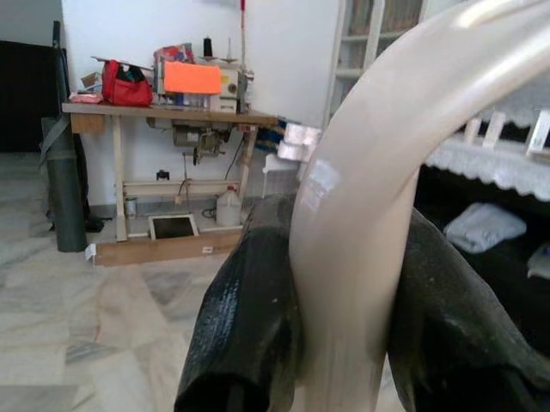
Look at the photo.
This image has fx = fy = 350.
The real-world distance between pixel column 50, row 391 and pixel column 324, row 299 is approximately 125 centimetres.
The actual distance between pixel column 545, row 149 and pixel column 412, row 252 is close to 159 centimetres.
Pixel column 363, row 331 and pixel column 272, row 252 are 2 centimetres apart.
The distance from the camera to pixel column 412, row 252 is 7 centimetres.
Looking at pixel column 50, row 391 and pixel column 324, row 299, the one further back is pixel column 50, row 391.
